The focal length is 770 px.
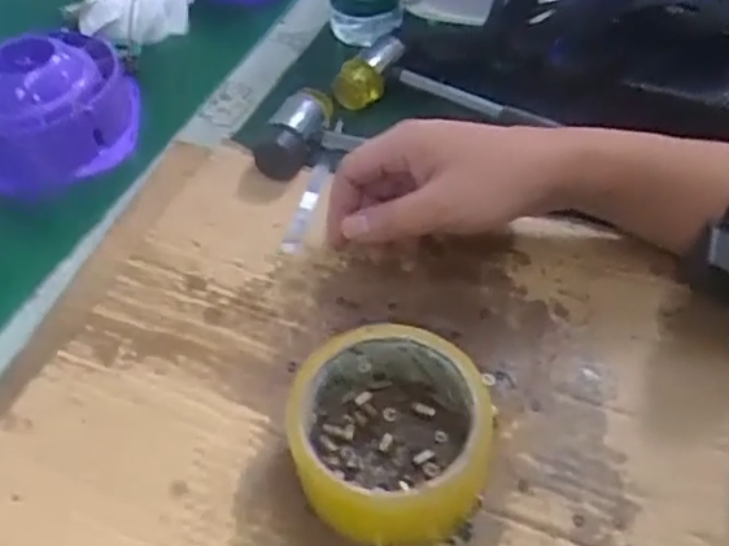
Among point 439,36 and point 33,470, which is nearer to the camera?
point 33,470

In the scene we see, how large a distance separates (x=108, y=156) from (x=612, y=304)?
0.365 metres

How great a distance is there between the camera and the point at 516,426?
39.2cm

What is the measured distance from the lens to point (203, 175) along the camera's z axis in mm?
526

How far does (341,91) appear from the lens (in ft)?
1.842

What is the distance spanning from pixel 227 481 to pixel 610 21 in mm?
386

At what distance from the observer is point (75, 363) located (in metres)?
0.424

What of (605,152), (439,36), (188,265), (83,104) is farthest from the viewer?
(439,36)

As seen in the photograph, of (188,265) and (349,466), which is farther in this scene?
(188,265)

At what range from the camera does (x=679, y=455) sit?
381 mm

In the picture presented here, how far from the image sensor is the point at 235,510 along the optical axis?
373 mm

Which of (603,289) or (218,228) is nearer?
(603,289)

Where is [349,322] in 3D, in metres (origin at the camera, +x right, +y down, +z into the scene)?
(-0.009, 0.027, 0.440)

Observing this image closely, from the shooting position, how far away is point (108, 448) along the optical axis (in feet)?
1.289

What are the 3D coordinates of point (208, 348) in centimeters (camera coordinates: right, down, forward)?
(-8.6, 4.1, 42.6)

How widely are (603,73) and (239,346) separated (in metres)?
0.289

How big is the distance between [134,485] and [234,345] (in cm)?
8.9

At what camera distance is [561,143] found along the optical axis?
423 millimetres

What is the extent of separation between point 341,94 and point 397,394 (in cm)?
25.2

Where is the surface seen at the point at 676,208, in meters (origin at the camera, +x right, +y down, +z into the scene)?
(0.168, -0.036, 0.427)

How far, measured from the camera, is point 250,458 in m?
0.389

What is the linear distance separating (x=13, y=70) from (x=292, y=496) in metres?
0.368

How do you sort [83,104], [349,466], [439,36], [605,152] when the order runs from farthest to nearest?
[439,36] → [83,104] → [605,152] → [349,466]
